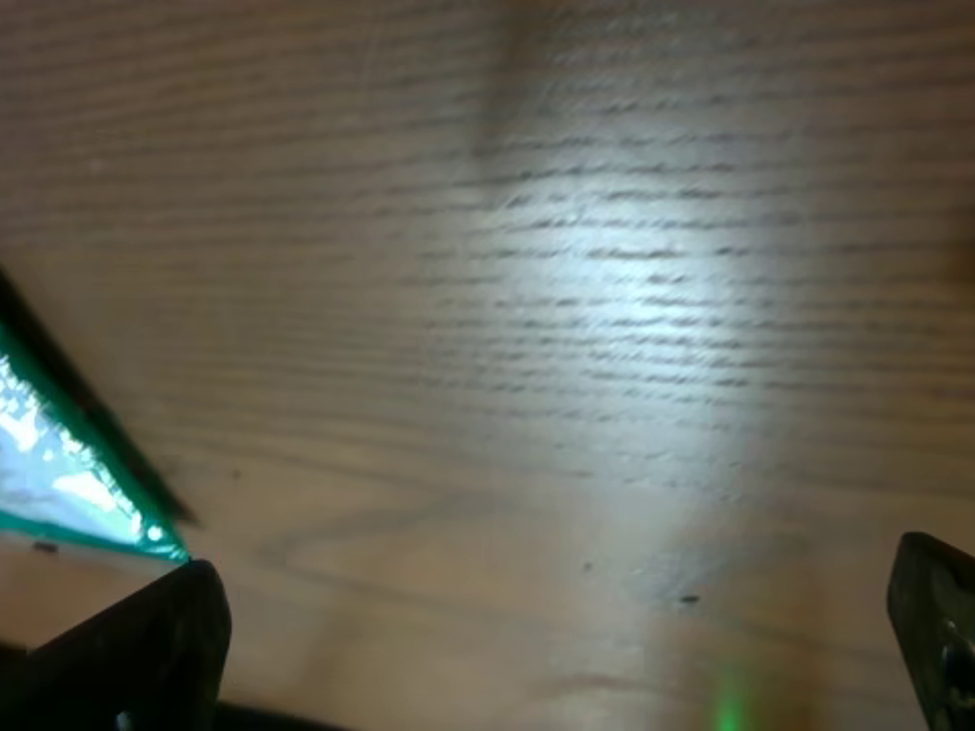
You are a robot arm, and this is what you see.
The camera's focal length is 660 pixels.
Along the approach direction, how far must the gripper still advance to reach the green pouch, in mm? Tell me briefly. 99 millimeters more.
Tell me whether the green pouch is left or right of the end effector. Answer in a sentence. That's left.
